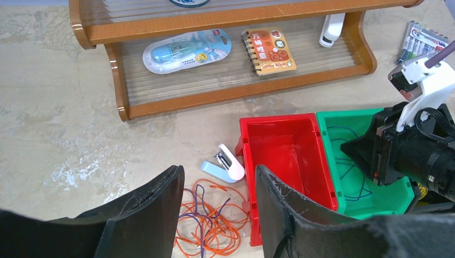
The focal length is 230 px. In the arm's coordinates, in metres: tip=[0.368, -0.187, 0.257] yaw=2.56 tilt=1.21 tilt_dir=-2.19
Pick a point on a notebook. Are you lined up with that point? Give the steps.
Notebook: pixel (264, 41)
Going straight down, the gripper lands at: (207, 201)
Gap right in the image ≈ 0.098 m
Gap up in the image ≈ 0.298 m
Image right, in the arm's axes = (cos(yaw), sin(yaw)) = (cos(2.56), sin(2.56)) = (-0.836, 0.549)
Image up, in the arm's axes = (-sin(yaw), cos(yaw)) = (-0.549, -0.836)
Move = gap right × image right + gap up × image up = 0.098 × (-0.836, 0.549) + 0.298 × (-0.549, -0.836) = (-0.246, -0.195) m
Goal = tip + move = (0.368, -0.187) + (-0.246, -0.195) = (0.122, -0.382) m
Length of the move = √((-0.246)² + (-0.195)²) = 0.314 m
Lined up (within 0.02 m)? 0.314 ≥ 0.02, so no
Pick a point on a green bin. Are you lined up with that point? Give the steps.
Green bin: pixel (381, 200)
Going straight down, the gripper lands at: (207, 201)
Gap right in the image ≈ 0.290 m
Gap up in the image ≈ 0.004 m
Image right, in the arm's axes = (cos(yaw), sin(yaw)) = (cos(2.56), sin(2.56)) = (-0.836, 0.549)
Image up, in the arm's axes = (-sin(yaw), cos(yaw)) = (-0.549, -0.836)
Move = gap right × image right + gap up × image up = 0.290 × (-0.836, 0.549) + 0.004 × (-0.549, -0.836) = (-0.245, 0.156) m
Goal = tip + move = (0.368, -0.187) + (-0.245, 0.156) = (0.123, -0.031) m
Length of the move = √((-0.245)² + 0.156²) = 0.290 m
Lined up (within 0.02 m)? 0.290 ≥ 0.02, so no
